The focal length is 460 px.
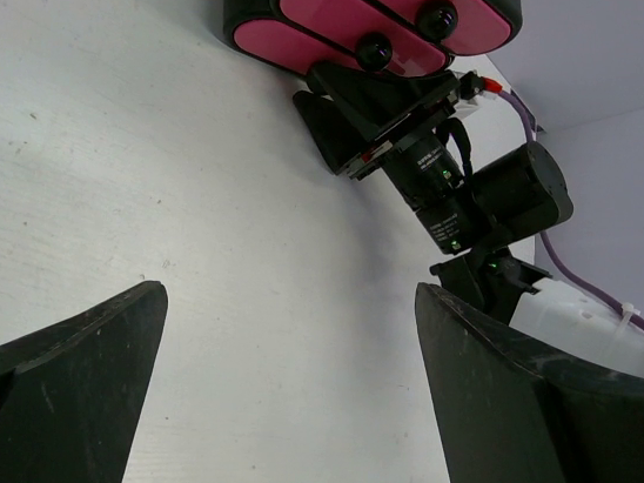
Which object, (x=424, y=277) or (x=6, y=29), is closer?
(x=6, y=29)

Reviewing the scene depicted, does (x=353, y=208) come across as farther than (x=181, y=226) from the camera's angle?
Yes

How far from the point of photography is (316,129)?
435mm

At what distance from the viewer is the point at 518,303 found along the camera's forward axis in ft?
1.238

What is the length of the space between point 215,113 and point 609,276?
0.711m

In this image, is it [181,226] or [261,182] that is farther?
[261,182]

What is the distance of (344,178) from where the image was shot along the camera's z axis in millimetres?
477

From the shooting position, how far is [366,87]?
39.0cm

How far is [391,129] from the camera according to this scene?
38.8 centimetres

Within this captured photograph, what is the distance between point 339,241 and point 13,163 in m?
0.284

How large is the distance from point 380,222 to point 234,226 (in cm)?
19.3

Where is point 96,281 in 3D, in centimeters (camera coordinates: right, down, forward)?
(-14.7, 2.6, 29.4)

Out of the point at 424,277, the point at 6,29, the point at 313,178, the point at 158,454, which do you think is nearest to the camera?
the point at 6,29

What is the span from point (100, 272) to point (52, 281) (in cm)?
3.0

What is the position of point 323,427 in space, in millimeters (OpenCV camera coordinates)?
(1, 169, 420)

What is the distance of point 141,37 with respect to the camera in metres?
0.334

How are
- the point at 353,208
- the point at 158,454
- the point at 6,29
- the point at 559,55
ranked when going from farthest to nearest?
the point at 559,55
the point at 353,208
the point at 158,454
the point at 6,29

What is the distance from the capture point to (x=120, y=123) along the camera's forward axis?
1.037ft

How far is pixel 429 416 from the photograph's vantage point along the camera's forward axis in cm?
53.8

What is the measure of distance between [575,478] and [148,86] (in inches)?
13.66

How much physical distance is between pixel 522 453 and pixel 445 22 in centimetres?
31.6

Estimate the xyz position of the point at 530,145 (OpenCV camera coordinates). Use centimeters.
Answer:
(16.6, -7.7, 37.2)

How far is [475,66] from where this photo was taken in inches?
28.44
